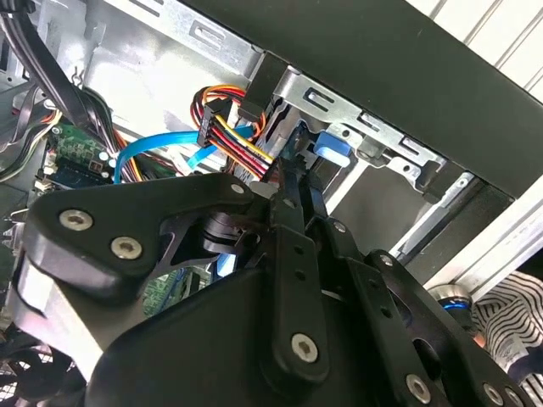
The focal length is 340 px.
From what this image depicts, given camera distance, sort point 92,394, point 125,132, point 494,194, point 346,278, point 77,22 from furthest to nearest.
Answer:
point 125,132, point 77,22, point 494,194, point 346,278, point 92,394

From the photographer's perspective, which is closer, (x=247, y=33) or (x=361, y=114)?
(x=247, y=33)

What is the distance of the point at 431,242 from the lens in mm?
164

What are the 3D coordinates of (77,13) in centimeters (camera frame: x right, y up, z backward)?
(-11.8, 11.6, -20.4)

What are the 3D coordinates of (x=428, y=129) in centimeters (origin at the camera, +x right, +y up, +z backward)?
(6.2, 2.9, -13.1)

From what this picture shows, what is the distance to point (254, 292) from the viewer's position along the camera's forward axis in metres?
0.08

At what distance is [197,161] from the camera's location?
25.1 cm

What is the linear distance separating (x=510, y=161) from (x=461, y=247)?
0.155 ft

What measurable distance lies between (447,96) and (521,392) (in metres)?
0.10

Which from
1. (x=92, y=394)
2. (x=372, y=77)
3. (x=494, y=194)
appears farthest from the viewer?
(x=494, y=194)

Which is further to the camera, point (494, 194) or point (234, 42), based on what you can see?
point (494, 194)

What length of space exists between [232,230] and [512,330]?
0.66 meters

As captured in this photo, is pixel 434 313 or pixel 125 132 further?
pixel 125 132

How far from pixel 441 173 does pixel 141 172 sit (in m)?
0.20

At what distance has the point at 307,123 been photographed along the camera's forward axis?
154 mm

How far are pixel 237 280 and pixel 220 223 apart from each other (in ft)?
0.09

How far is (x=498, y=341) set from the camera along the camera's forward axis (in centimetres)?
57.6

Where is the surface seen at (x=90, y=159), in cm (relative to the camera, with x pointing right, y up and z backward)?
(-16.3, 3.8, -30.3)

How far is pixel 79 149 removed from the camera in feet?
0.97

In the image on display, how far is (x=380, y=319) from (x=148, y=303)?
14.94 inches

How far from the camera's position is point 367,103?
0.410ft

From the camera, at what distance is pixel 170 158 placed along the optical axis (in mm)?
263

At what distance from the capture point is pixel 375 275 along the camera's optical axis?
0.10 meters
